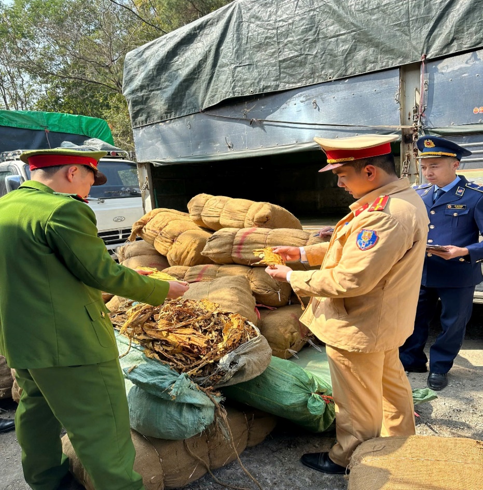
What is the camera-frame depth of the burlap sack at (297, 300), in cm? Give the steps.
Edges: (290, 295), (308, 302)
Real span parallel to the image plane ≈ 18.8 cm
Apparent span = √((308 − 290)² + (302 − 295)²) = 19 px
Focal length ≈ 410 px
Depth = focal length × real span ÷ apparent span = 410 × 18.8 ÷ 19 = 405.7 cm
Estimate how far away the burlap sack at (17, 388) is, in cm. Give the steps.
Edges: (14, 369), (14, 401)
Real span parallel to the image plane ≈ 24.3 cm
Apparent span = 401 − 369 = 32 px
Depth = focal length × real span ÷ apparent span = 410 × 24.3 ÷ 32 = 311.3 cm
